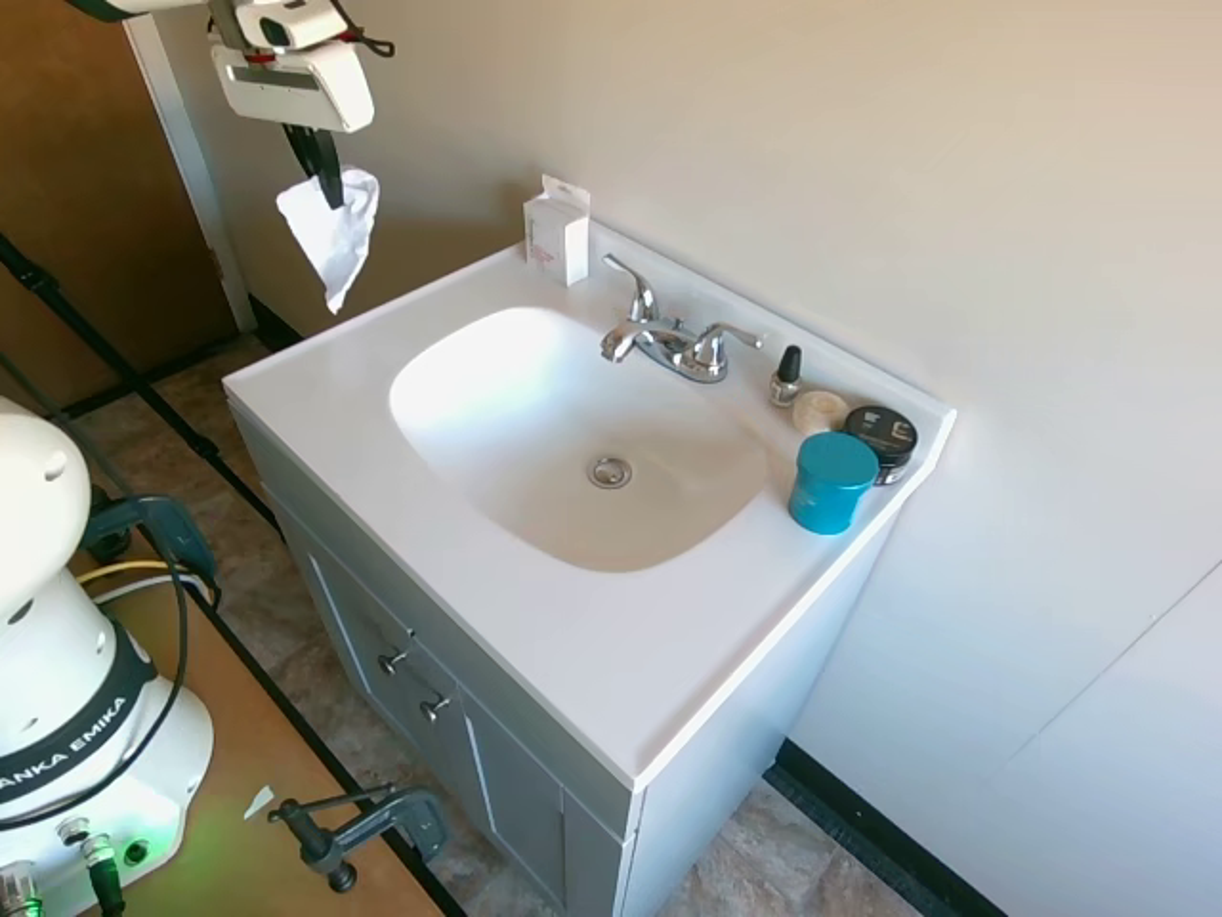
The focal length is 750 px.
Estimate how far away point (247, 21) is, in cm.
69.6
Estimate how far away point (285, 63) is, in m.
0.726
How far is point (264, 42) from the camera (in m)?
0.706
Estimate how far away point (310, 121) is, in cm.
76.7
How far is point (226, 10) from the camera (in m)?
0.696
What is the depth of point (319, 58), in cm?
70.3
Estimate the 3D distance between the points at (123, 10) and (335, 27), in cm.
17.2
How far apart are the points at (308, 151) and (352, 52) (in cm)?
13.2
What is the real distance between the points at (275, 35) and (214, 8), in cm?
6.8
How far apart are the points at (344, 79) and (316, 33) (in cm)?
4.3
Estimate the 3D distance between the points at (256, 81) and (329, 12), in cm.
12.6
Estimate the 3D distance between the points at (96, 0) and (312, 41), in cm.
16.6
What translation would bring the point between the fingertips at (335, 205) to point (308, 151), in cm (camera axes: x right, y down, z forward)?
-1.0, -4.0, -5.3
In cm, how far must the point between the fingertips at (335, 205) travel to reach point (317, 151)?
7.0
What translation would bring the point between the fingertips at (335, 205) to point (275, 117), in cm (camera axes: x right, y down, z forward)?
-3.8, -7.0, -6.9
